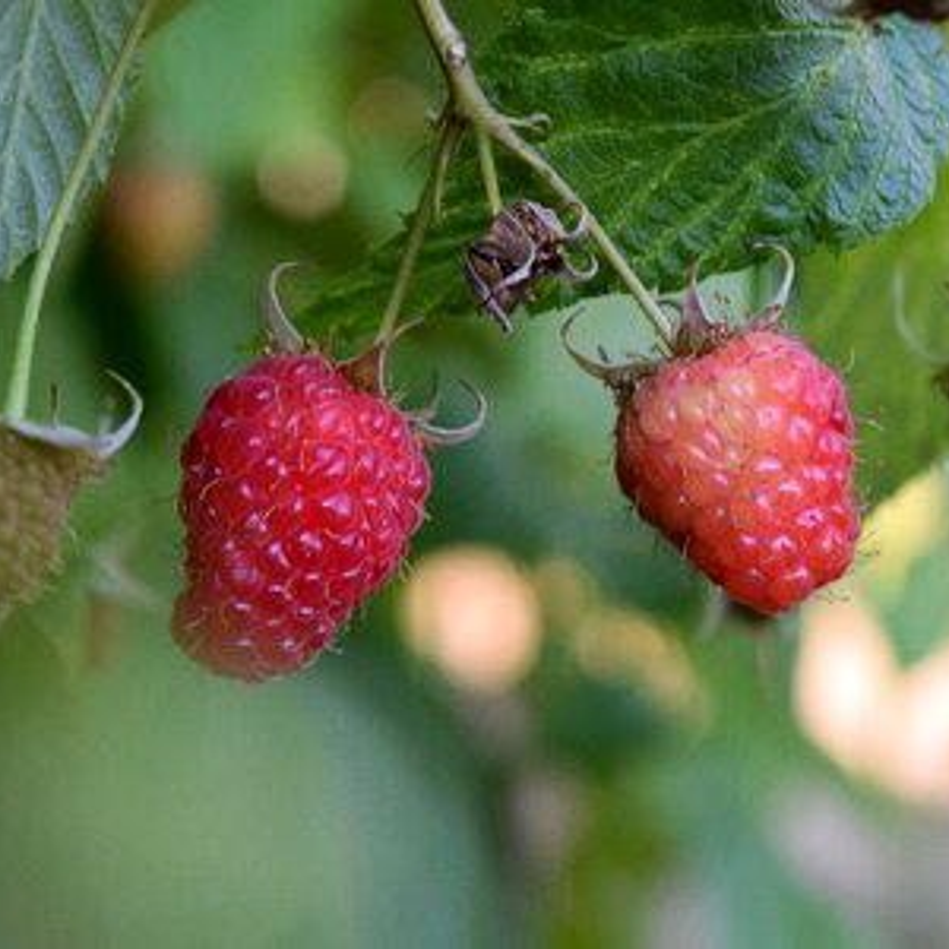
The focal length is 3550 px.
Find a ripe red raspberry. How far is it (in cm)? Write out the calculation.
Position in the image: (292, 514)
Endpoints: (235, 675), (340, 368)
Span in pixels = sqrt((340 - 235)**2 + (675 - 368)**2) = 324 px
Actual span ~ 2.4 cm
Distance = focal length * actual span / span in pixels = 3550 * 2.4 / 324 = 26.3 cm
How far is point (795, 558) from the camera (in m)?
0.263
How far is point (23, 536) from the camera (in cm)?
26.3
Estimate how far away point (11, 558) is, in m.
0.265
